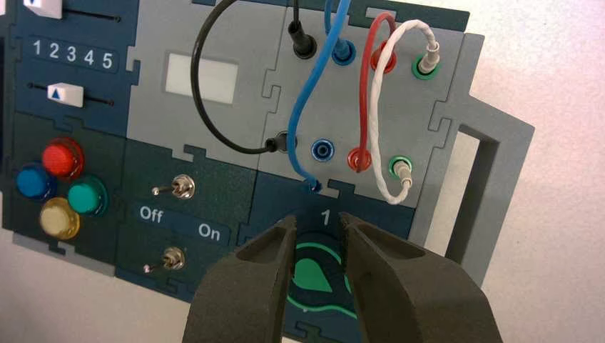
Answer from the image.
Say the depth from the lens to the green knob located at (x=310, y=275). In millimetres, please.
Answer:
approximately 174 millimetres
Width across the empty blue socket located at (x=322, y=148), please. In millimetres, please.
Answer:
approximately 14 millimetres
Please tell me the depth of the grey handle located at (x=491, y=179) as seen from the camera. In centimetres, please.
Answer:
approximately 16.6 centimetres
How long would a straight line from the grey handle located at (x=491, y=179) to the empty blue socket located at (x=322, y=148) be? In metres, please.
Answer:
approximately 0.095 metres
